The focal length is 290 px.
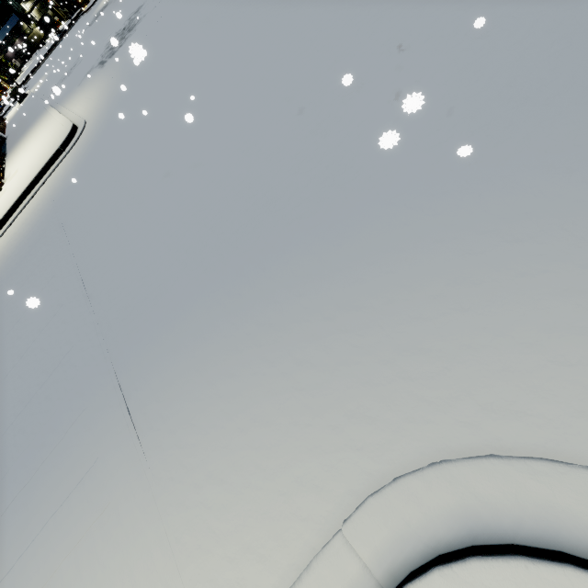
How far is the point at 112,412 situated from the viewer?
367 centimetres

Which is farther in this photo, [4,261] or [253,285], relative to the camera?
[4,261]

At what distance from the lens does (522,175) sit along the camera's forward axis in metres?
2.32

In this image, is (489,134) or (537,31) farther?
(537,31)

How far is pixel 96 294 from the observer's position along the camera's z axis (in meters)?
5.22

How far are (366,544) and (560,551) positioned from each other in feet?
3.23

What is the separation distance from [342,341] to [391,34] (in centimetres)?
424

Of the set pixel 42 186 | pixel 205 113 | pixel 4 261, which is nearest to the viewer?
pixel 205 113

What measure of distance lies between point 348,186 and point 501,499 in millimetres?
2863

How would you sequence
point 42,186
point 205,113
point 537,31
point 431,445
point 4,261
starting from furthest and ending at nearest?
point 42,186, point 4,261, point 205,113, point 537,31, point 431,445

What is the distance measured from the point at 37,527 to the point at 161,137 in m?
7.21

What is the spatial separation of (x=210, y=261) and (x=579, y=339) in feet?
11.9

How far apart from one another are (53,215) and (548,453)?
37.8 feet

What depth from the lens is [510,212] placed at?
2.26 meters

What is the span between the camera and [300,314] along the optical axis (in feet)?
9.35

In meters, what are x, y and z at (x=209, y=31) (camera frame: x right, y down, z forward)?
(-2.41, -7.44, 8.34)

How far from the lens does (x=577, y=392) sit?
168 centimetres

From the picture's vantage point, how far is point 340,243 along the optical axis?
117 inches

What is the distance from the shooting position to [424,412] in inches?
79.2

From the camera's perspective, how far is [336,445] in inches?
87.1

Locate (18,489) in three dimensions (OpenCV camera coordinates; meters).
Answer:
(-3.74, 2.65, 3.99)

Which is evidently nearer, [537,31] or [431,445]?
[431,445]

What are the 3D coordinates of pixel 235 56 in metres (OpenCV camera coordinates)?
(-1.29, -5.25, 6.50)
